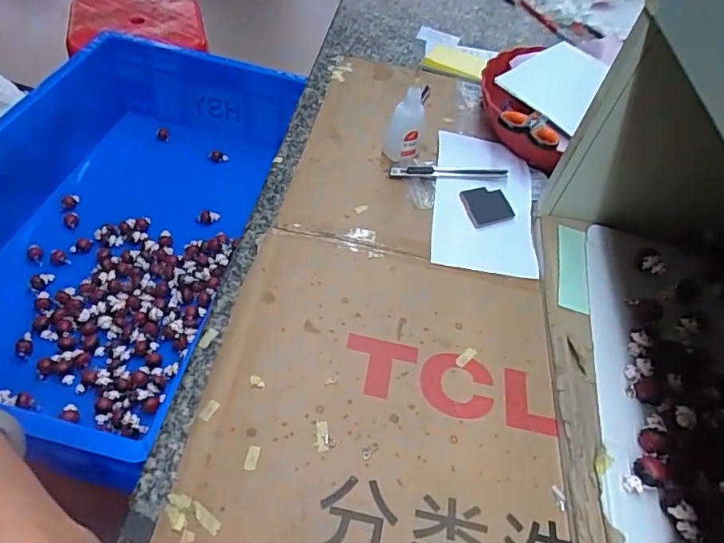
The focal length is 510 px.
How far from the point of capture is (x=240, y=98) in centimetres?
92.1

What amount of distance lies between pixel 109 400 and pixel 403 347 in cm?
38.9

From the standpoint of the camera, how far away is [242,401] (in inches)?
14.37

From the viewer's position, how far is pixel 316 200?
1.664ft

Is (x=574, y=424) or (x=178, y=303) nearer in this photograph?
(x=574, y=424)

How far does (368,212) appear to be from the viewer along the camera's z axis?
1.681 ft

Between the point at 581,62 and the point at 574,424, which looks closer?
the point at 574,424

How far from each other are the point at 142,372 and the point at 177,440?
0.316 metres

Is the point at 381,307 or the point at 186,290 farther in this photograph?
the point at 186,290

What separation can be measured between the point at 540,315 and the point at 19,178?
34.37 inches

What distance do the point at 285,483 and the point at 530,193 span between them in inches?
15.15

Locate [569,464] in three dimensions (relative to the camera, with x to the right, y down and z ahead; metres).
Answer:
(0.145, 0.135, 0.359)

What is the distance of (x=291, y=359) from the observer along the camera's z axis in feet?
1.283

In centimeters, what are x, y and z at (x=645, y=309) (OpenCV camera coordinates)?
(24.4, 3.3, 44.1)

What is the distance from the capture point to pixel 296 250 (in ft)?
1.531

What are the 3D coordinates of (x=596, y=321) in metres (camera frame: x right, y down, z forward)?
(0.200, 0.043, 0.437)

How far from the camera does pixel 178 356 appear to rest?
2.131ft

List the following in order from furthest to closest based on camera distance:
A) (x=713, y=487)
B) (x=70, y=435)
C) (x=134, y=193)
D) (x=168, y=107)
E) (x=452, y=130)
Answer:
(x=134, y=193) > (x=168, y=107) > (x=452, y=130) > (x=70, y=435) > (x=713, y=487)

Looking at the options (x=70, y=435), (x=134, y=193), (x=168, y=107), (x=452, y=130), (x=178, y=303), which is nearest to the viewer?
(x=70, y=435)

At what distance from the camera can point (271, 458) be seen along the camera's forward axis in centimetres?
34.3

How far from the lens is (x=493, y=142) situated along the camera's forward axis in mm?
606

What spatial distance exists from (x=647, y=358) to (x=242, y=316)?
32.7 cm

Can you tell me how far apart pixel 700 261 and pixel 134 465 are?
555mm
